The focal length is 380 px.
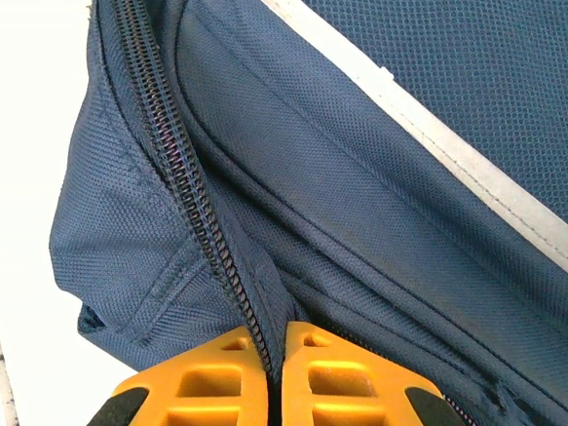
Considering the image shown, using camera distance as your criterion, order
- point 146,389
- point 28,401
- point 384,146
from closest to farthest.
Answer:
1. point 146,389
2. point 384,146
3. point 28,401

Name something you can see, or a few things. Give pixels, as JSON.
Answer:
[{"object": "zipper", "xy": [181, 178]}]

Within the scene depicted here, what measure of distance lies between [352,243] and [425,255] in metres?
0.03

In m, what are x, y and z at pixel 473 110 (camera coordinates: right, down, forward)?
(0.063, -0.034, 0.127)

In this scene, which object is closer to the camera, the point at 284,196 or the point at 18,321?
the point at 284,196

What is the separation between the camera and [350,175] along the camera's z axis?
12.8cm

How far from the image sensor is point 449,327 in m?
0.13

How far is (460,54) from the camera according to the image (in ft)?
0.41

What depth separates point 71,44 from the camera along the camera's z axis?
0.20 meters

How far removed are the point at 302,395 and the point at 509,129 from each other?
11.4cm

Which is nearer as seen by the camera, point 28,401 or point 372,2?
point 372,2

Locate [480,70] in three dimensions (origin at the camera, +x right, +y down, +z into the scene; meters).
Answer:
(0.066, -0.048, 0.128)

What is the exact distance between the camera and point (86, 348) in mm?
200

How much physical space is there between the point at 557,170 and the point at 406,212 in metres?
0.05

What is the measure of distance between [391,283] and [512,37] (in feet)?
0.31

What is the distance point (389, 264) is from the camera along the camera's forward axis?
12.6 cm

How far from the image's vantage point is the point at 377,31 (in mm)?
124

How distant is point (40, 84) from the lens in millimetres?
201
